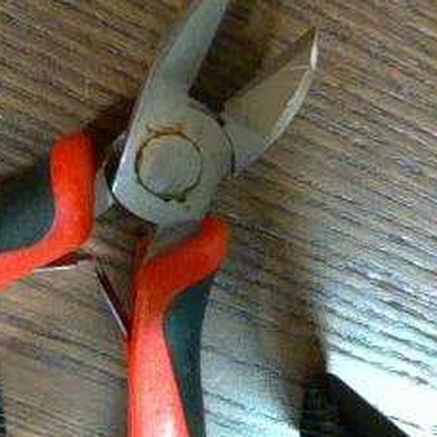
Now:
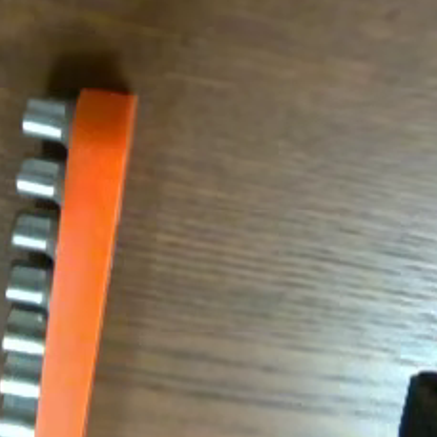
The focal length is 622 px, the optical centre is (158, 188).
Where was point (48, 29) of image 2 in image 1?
out of view
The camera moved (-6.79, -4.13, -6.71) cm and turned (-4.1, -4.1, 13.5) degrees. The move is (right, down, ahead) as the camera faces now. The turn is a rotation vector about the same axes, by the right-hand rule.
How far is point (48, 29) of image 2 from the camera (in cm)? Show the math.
Match in image 1: out of view, so can't triangulate
Depth ≈ 11.9 cm
